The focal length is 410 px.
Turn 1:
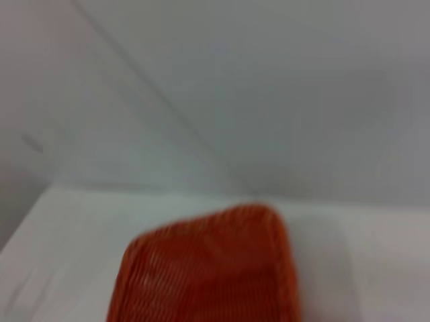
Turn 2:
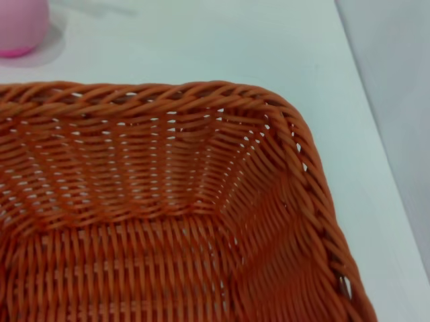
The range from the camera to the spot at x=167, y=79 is 35.1 cm.
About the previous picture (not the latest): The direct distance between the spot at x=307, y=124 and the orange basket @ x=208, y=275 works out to 22.1 cm.
